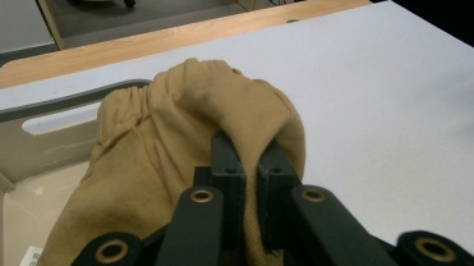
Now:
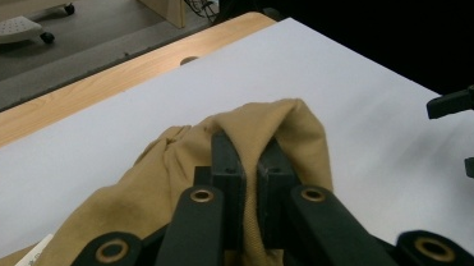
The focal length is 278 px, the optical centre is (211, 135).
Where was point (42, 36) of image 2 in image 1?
[125, 0]
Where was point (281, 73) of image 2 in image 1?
[380, 43]
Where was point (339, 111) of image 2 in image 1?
[434, 80]
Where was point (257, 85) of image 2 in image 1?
[358, 48]
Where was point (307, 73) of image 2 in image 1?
[404, 46]
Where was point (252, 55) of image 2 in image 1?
[353, 25]
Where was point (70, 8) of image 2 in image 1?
out of view
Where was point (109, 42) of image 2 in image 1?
[183, 15]
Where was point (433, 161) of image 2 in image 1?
out of view
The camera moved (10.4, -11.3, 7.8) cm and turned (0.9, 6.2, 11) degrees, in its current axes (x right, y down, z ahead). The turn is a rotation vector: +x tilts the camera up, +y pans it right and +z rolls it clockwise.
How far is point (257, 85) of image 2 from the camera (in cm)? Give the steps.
Same point in image 1: (358, 48)
Lens distortion: small
Corrected for the turn = (358, 48) rotated by (-0.9, -6.2, -11) degrees = (303, 34)
Shift in y = 34 - 85 = -51 px
Pixels from centre = 34 - 135 = -101 px
Depth = (focal length * move down - pixels from centre * move ahead) / shift = (278 * (-11.3) - (-101) * 7.8) / (-51) = (-3141.4 - (-787.8)) / (-51) = -2353.6 / (-51) = 46.1 cm
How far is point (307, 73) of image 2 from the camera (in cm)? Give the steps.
Same point in image 1: (404, 46)
Lens distortion: small
Corrected for the turn = (404, 46) rotated by (-0.9, -6.2, -11) degrees = (343, 26)
Shift in y = 26 - 73 = -47 px
Pixels from centre = 26 - 135 = -109 px
Depth = (focal length * move down - pixels from centre * move ahead) / shift = (278 * (-11.3) - (-109) * 7.8) / (-47) = (-3141.4 - (-850.2)) / (-47) = -2291.2 / (-47) = 48.7 cm
